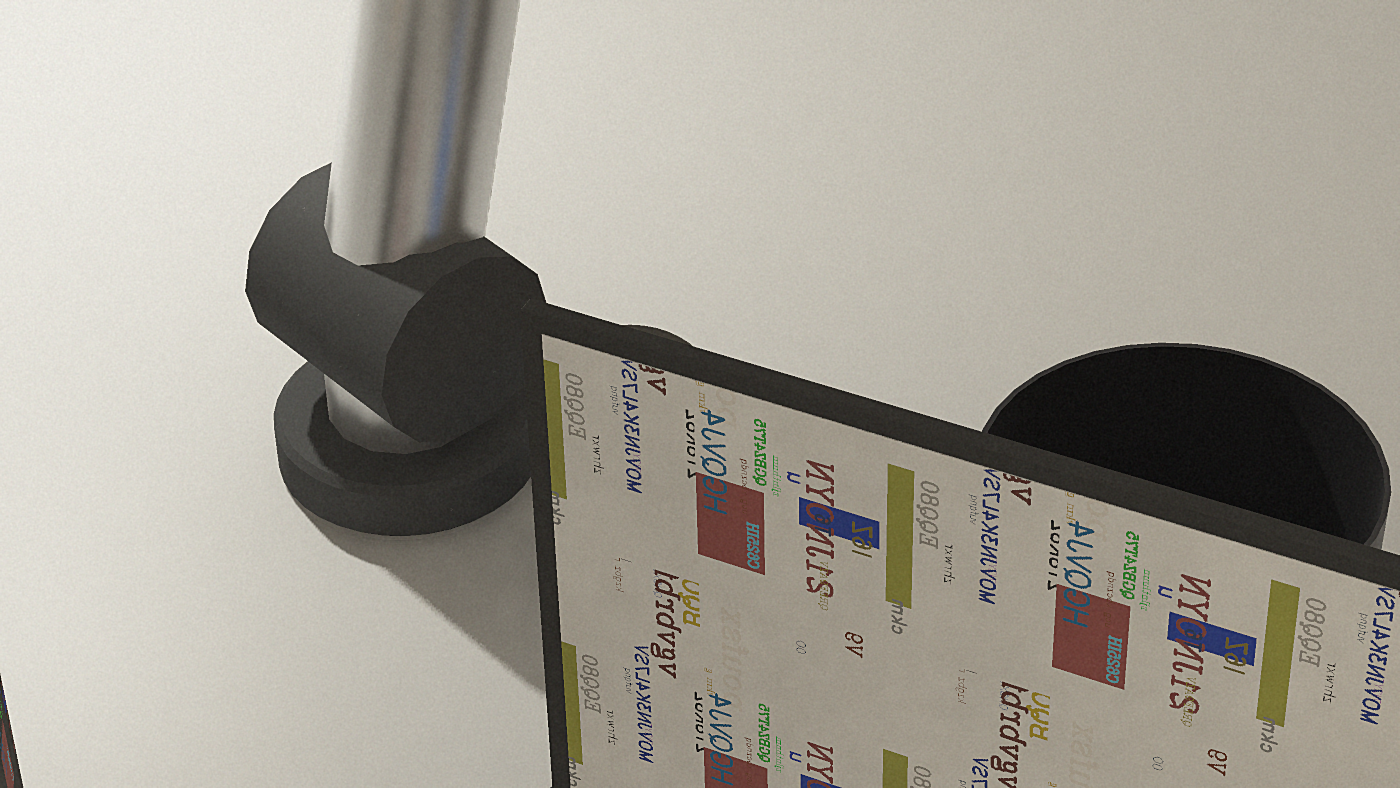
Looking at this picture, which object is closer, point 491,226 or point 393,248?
point 393,248

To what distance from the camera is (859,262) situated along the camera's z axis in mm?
2033

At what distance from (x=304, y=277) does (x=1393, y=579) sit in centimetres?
77.6

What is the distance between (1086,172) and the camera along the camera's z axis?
209.6cm

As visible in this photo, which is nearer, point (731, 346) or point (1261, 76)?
point (731, 346)

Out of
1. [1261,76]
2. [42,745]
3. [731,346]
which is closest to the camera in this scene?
[42,745]

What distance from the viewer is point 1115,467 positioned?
72.07 inches

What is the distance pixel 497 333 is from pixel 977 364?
293 millimetres

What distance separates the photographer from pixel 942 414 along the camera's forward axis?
192.7cm

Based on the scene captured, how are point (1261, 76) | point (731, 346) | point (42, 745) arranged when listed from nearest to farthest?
point (42, 745)
point (731, 346)
point (1261, 76)

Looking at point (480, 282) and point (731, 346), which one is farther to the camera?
point (731, 346)

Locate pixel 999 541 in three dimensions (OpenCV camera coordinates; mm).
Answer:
(106, 52, 1252)

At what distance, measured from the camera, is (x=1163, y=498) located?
120.6 cm

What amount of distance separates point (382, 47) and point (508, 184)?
37.0 cm

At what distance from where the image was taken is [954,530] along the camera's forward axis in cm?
125.9

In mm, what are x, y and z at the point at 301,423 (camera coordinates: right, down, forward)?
(-211, 16, 1878)

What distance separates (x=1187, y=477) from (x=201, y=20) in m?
0.75

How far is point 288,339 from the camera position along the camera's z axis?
1.84 metres

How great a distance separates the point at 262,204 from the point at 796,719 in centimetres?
82.4

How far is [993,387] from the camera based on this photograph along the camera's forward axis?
76.52 inches

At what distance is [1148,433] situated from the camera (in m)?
1.82

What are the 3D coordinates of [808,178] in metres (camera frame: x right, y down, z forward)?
(0.064, -0.128, 2.098)

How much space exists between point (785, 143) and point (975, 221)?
0.447 feet
